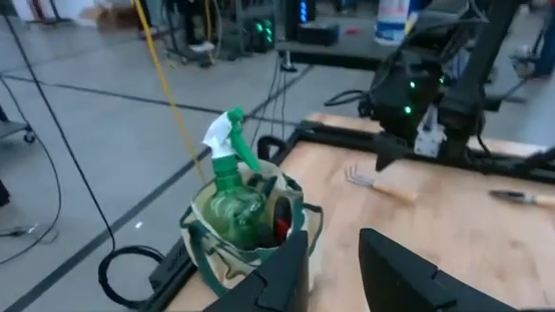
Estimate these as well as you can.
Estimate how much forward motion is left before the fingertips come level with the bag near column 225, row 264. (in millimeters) ~221 millimeters
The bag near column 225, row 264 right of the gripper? no
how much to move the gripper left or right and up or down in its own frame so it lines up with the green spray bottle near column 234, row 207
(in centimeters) left: 9 centimeters, down: 11 centimeters
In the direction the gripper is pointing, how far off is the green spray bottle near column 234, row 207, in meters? ~0.26 meters
